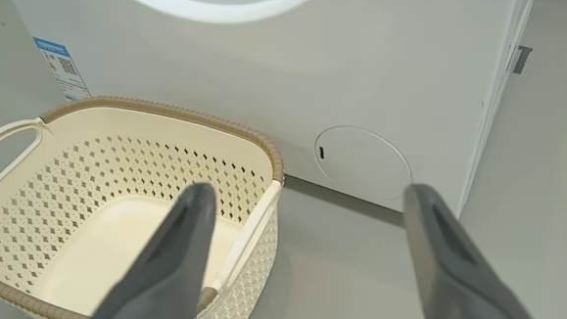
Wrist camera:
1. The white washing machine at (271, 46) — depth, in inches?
Around 17.8in.
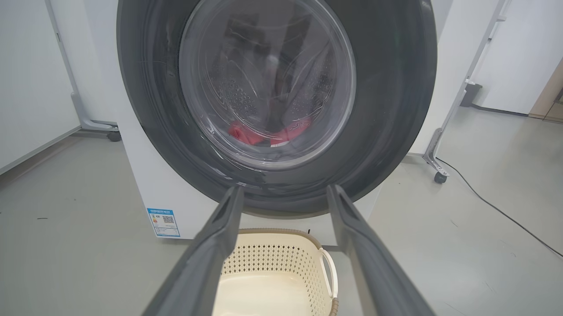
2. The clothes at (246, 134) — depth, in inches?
Around 17.2in.
